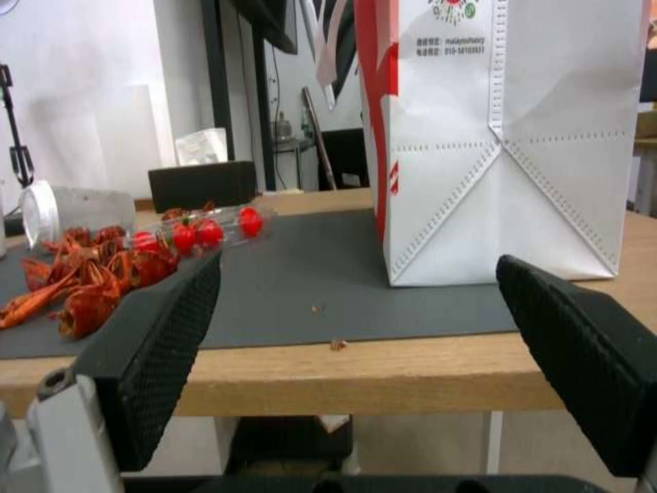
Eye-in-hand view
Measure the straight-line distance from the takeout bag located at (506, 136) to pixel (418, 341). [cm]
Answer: 15.3cm
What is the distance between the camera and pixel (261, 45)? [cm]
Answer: 135.6cm
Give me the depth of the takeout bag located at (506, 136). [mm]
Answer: 279mm
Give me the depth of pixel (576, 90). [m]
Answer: 0.263m
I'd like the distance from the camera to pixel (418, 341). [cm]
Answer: 23.8cm
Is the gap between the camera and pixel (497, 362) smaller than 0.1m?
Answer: no
